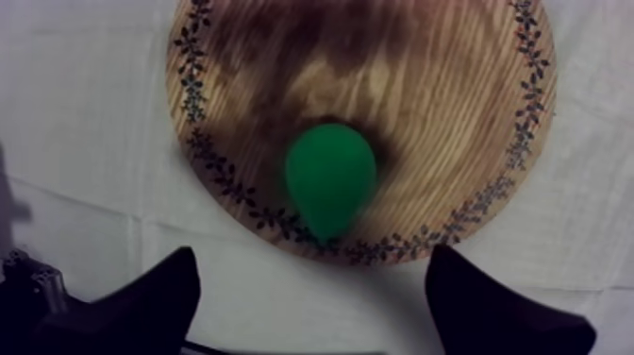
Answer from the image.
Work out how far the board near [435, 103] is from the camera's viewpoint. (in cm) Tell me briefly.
The distance between the lens and the board near [435, 103] is 26.0 cm.

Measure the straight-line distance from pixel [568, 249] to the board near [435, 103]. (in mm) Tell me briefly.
Measured in 3D, the distance from pixel [568, 249] to the board near [435, 103] is 191 mm.

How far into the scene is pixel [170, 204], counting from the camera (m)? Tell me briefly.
Measured from the camera, pixel [170, 204] is 0.297 m away.

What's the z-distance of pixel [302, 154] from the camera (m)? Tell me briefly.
Pixel [302, 154] lies at roughly 0.231 m from the camera.

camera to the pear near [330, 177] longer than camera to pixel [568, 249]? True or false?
false

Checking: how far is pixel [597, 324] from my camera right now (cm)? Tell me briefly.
Pixel [597, 324] appears at a camera distance of 30.5 cm.

